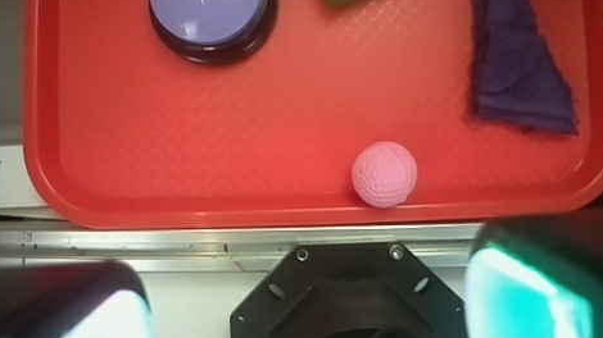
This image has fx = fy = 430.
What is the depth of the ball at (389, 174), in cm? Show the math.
Actual size ~ 4.0 cm
Edge pixels: (352, 174), (417, 174)
Size in the image = 417 - 352 = 65 px
Distance from the camera = focal length * actual size / size in the image = 430 * 4.0 / 65 = 26.5 cm
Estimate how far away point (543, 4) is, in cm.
29.7
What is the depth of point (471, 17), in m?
0.30
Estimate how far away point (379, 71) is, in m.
0.29
